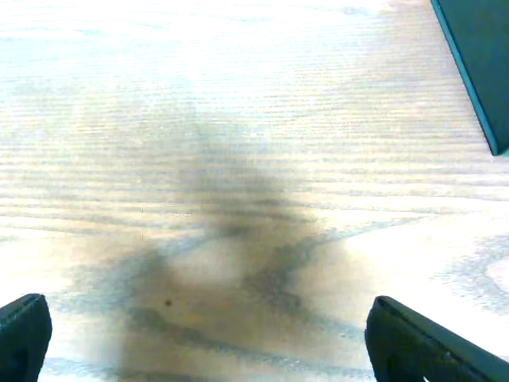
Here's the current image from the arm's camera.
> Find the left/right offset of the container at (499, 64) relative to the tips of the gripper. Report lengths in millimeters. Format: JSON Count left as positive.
{"left_mm": -183}
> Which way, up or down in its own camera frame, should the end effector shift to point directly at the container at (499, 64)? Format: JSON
{"answer": "up"}
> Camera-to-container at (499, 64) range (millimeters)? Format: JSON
{"answer_mm": 211}
